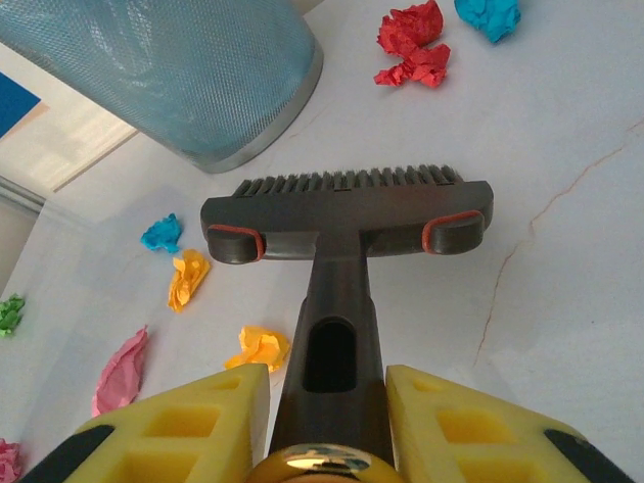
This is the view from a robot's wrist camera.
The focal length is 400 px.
Prompt: Estimate the distance from the camera to the dark brush near (349, 212). (in cm)
Response: 17.6

Prompt: Estimate the distance from the camera to pixel (30, 26). (in cm)
Response: 29.2

Prompt: Estimate the distance from the camera to pixel (141, 325). (in cm)
Response: 41.0

Prompt: Estimate the distance from the camera to pixel (562, 303). (in cm)
Response: 20.1

Prompt: Estimate the distance from the camera to pixel (346, 205). (in cm)
Response: 18.2

Prompt: Estimate the distance from the camera to pixel (184, 137). (in cm)
Response: 40.7

